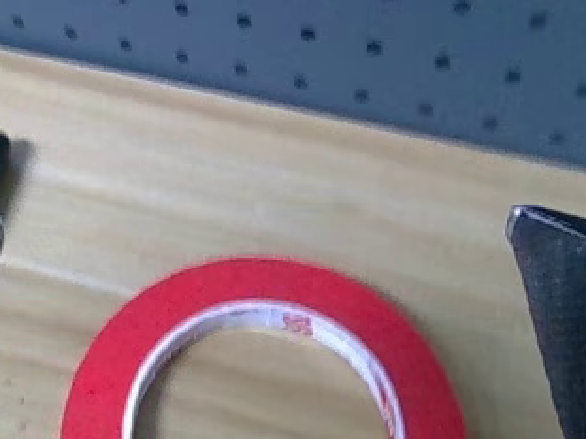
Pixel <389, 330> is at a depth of 25cm.
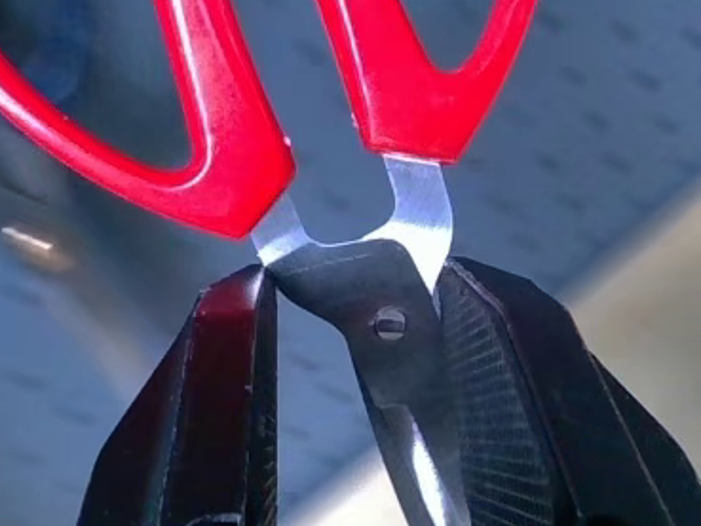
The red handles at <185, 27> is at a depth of 9cm.
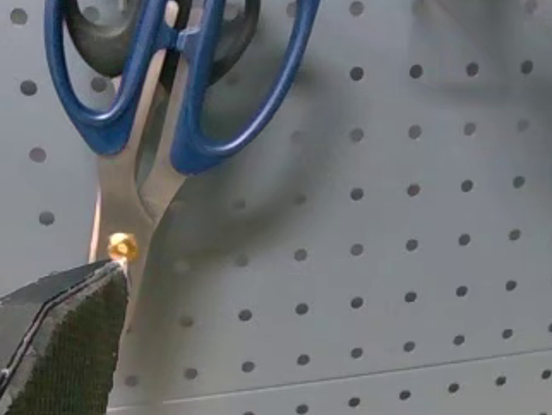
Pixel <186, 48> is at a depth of 21cm.
